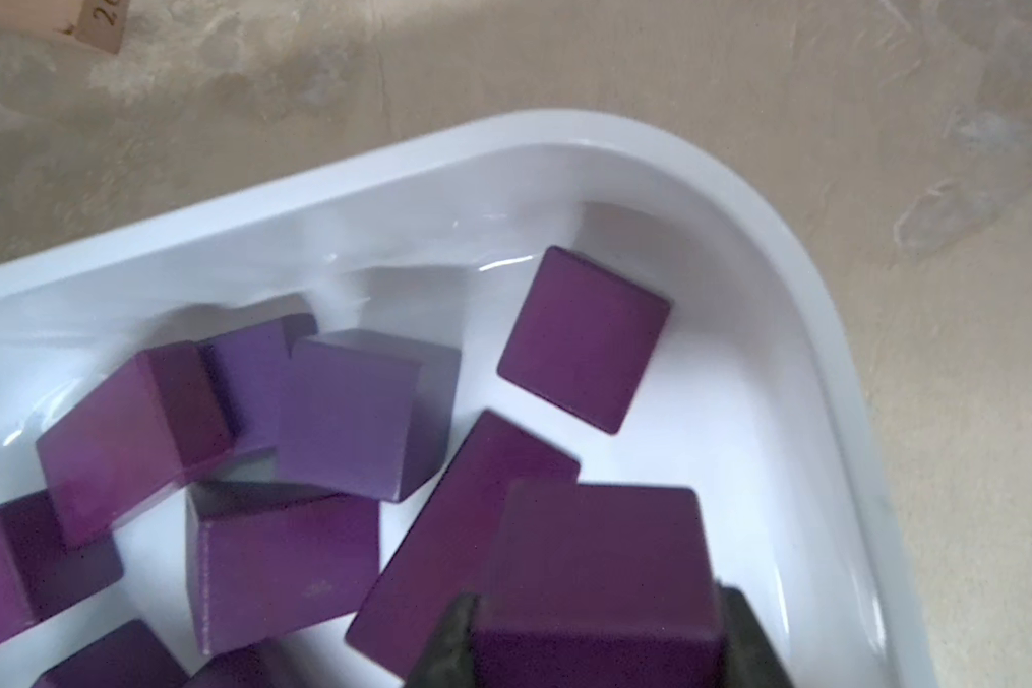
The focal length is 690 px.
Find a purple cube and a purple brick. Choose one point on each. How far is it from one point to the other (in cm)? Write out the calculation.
Purple cube: pixel (595, 637), depth ≈ 7.8 cm
Purple brick: pixel (432, 570), depth ≈ 15.7 cm
Difference in the image plane ≈ 4.6 cm
Depth difference = 15.7 − 7.8 = 7.9 cm
Total distance = √(difference in the image plane² + depth difference²) = √(4.6² + 7.9²) = 9.1 cm
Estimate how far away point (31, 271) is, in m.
0.128
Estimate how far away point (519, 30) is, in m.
0.184
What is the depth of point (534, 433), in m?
0.180
